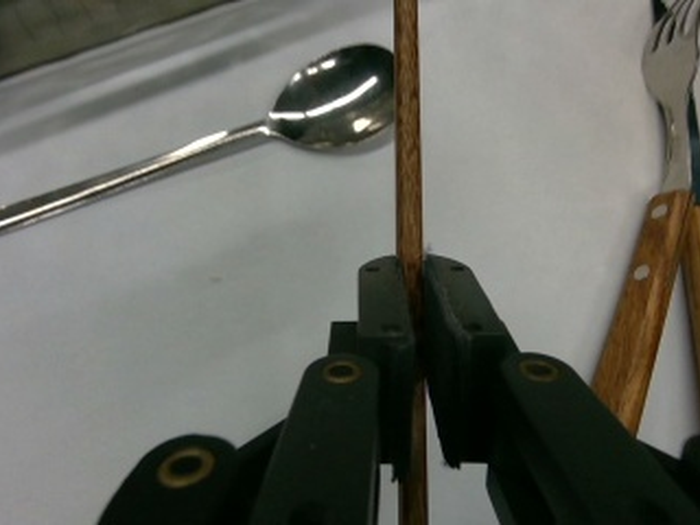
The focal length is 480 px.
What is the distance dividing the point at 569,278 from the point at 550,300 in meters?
0.01

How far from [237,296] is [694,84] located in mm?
212

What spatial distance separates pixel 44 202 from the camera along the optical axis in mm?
159

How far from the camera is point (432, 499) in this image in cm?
14.6

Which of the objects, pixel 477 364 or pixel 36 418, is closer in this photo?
pixel 477 364

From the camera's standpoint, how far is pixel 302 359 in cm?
15.5

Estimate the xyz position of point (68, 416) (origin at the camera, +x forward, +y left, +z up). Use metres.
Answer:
(0.144, 0.084, -0.046)

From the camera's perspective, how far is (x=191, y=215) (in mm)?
163

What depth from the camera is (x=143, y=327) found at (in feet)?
0.50

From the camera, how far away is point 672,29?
0.19 meters

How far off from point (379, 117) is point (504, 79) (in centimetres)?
5.7

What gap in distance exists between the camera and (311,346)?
15.6cm

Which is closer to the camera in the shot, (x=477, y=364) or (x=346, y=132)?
(x=477, y=364)

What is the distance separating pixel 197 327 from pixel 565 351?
126mm

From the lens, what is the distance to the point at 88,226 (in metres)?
0.16

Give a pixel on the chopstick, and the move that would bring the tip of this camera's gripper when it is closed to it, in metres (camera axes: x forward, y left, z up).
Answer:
(407, 132), offset (-0.018, 0.003, 0.034)

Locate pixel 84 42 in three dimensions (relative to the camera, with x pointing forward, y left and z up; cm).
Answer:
(16.6, 9.1, 7.6)
